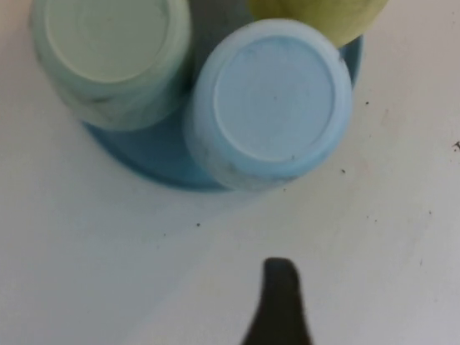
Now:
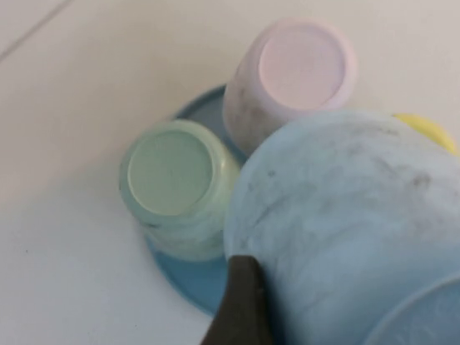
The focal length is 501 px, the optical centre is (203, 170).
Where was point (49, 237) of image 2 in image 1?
out of view
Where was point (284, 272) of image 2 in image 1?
moved
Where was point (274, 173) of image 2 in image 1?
moved
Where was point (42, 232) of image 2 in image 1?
out of view
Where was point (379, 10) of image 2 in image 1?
out of view
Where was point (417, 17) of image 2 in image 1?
out of view
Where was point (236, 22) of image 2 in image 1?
out of view
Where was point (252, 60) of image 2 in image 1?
out of view
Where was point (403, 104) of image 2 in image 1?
out of view
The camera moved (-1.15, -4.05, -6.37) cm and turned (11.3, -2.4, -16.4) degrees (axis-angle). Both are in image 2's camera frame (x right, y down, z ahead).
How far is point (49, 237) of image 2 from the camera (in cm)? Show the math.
Same point in image 1: out of view, so can't triangulate
Estimated depth ~ 41.3 cm
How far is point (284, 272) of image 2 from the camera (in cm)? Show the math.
Same point in image 1: it moved, so can't triangulate
Estimated depth ~ 10.6 cm
